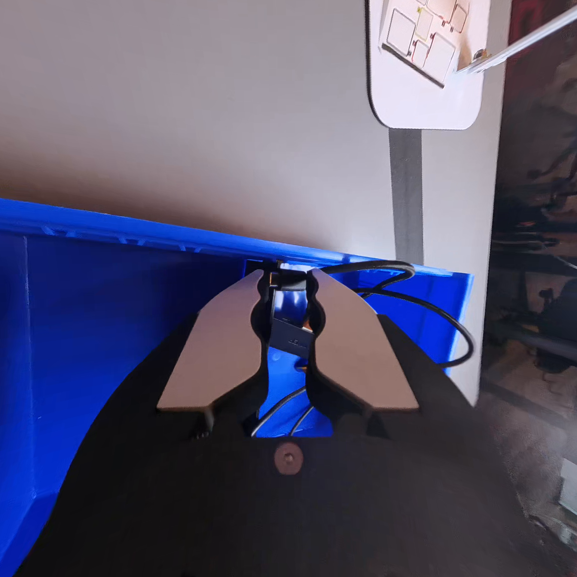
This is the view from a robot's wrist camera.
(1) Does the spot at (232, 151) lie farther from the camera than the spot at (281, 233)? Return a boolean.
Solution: false
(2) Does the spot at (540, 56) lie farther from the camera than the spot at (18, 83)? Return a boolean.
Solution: true
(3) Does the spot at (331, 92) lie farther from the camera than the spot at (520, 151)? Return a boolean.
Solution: false
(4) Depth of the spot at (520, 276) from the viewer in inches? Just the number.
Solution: 64.9
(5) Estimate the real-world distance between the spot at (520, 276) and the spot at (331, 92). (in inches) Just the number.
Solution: 83.1
